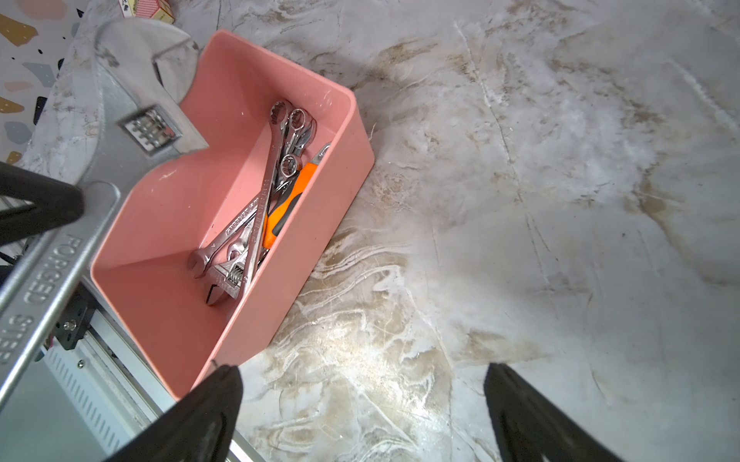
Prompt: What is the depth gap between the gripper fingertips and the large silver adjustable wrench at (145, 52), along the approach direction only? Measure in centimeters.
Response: About 11 centimeters.

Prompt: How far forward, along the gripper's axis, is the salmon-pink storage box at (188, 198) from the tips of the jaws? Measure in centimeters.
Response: About 19 centimeters.

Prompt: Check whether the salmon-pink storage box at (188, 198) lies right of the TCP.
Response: No.

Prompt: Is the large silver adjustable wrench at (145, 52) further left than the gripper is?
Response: Yes.

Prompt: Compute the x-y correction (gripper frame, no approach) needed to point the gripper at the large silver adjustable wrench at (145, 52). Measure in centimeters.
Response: Left 12 centimeters, up 11 centimeters.

